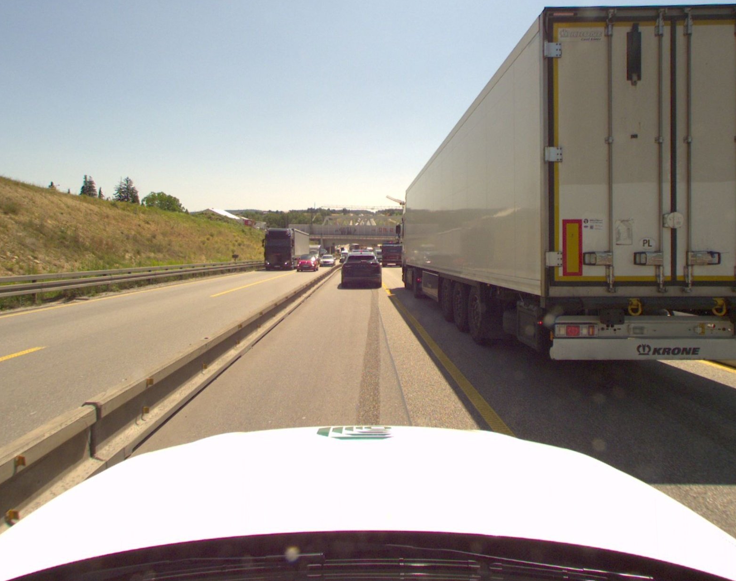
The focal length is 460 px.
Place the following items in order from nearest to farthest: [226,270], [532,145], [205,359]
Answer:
[532,145], [205,359], [226,270]

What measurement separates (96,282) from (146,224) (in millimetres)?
26562

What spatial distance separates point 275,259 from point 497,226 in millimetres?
37325

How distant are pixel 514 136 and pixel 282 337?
5.24 m

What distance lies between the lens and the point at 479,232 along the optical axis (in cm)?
715

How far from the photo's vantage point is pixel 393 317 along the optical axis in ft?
36.5

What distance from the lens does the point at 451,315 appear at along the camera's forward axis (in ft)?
32.1

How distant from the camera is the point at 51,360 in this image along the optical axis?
262 inches

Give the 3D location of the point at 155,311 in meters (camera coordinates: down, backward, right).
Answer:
(0.55, -12.31, -5.77)

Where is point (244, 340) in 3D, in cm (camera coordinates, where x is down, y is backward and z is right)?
(78, -736, -198)

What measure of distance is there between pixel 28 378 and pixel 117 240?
28.6m

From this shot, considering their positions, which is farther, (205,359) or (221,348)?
(221,348)

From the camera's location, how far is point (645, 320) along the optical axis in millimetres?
5836

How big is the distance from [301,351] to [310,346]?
0.40 meters

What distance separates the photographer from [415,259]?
50.3 ft

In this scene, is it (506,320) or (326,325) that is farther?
(326,325)

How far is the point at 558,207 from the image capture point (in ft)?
14.2

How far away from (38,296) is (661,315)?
16.5 m

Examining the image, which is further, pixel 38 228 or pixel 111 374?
pixel 38 228

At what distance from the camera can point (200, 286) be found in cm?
2180

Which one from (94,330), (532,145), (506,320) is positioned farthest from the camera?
(94,330)

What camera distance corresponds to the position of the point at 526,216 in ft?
16.7

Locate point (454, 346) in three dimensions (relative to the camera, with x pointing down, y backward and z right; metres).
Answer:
(0.89, -7.62, 1.42)
